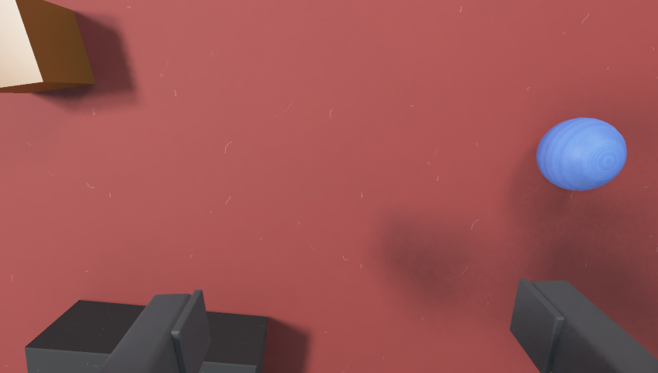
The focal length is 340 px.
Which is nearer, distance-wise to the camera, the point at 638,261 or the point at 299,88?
the point at 299,88

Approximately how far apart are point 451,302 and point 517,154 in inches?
4.53

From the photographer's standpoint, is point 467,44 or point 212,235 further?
point 212,235

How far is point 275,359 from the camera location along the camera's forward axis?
25.6 cm

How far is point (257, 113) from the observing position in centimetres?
20.8

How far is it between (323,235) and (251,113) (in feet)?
0.304

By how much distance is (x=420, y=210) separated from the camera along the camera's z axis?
0.228 metres

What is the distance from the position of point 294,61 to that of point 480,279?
197mm

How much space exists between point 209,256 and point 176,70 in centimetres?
12.1

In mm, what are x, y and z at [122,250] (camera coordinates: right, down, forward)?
(-140, 43, 229)

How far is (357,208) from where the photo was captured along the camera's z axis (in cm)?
22.6

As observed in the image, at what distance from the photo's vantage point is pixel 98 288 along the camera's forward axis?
0.773 feet

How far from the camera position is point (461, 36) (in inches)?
7.87

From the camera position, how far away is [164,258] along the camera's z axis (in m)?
0.231

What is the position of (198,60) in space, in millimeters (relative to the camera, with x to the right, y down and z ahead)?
(-77, -74, 198)

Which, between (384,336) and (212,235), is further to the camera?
(384,336)

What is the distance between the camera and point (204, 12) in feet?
0.629
